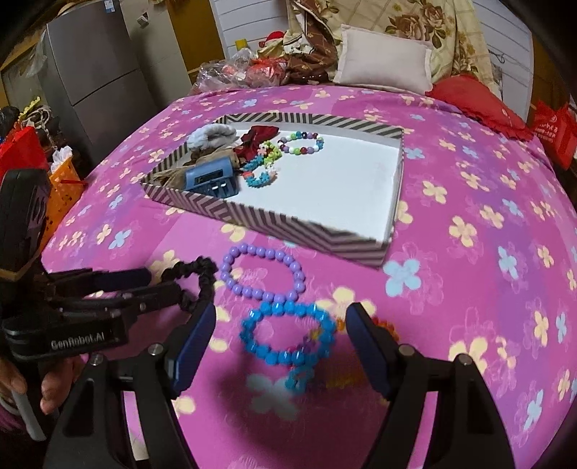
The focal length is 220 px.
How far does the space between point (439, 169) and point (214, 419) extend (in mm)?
384

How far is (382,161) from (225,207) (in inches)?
8.34

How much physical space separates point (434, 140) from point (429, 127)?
7.0 cm

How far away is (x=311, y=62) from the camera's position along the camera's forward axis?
663 mm

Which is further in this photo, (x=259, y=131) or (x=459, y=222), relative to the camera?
(x=259, y=131)

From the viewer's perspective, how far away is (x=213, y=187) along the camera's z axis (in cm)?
24.5

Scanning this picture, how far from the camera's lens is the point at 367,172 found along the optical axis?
24.7cm

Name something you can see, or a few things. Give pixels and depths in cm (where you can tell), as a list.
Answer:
- purple bead bracelet (263,271)
- striped tray (288,227): 18.1 cm
- orange basket (65,184)
- red cushion (479,105)
- beige pillow (382,61)
- grey fridge (94,72)

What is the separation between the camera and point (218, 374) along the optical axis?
142 mm

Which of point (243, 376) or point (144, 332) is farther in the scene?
point (144, 332)

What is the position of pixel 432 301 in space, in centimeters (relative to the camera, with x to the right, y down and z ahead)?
(12.5, 4.4, 14.4)

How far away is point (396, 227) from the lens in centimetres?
19.4

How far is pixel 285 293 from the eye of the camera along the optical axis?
173mm

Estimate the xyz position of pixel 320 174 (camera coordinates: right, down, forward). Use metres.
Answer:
(0.051, -0.090, 0.259)

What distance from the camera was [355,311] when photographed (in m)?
0.103

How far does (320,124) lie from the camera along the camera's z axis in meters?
0.311

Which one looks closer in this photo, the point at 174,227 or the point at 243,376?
the point at 243,376
